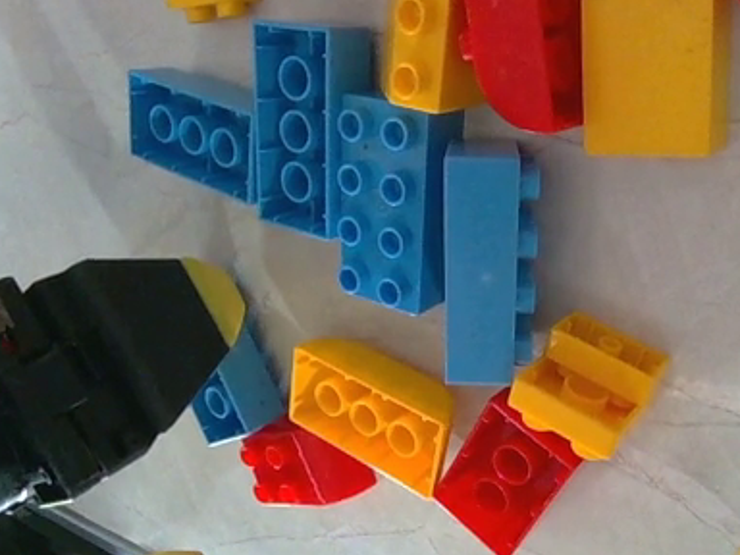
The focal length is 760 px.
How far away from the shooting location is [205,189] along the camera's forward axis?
12.23 inches

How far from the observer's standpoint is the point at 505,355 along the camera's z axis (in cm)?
20.5

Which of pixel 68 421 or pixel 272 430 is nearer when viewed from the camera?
pixel 68 421

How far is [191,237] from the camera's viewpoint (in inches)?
12.77

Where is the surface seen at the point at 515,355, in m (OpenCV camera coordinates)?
(0.041, 0.022, 0.208)

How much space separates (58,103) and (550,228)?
246mm

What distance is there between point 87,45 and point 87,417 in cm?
17.2

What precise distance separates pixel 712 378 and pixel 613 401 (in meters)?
0.03

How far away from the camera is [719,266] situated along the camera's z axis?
0.616ft

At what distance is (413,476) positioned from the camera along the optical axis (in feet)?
0.82

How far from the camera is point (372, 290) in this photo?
24.0 cm

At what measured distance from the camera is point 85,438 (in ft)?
0.77

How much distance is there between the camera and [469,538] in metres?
0.27

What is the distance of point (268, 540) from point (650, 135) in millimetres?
261

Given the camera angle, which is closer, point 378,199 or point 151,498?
point 378,199

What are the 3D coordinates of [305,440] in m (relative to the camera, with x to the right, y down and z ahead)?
(-0.024, 0.061, 0.286)

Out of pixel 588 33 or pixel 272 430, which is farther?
pixel 272 430
